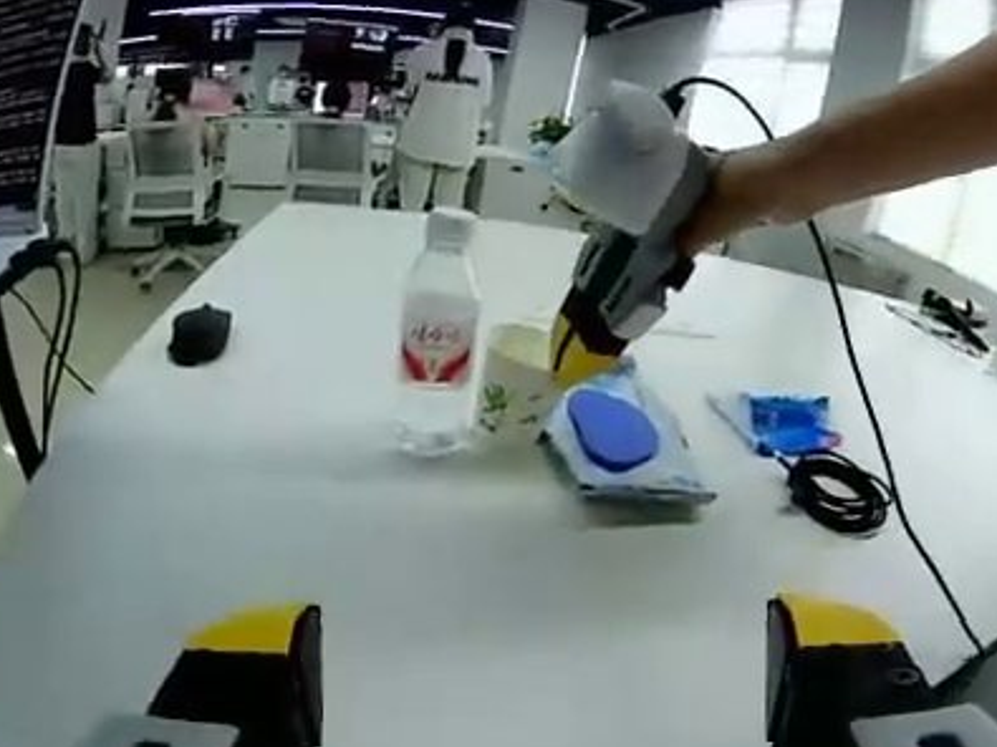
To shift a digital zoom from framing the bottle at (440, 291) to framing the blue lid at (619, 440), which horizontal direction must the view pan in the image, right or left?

right

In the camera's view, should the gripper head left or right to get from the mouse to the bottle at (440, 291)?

right

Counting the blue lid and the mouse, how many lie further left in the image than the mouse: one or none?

none

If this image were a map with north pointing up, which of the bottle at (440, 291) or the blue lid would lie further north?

the bottle

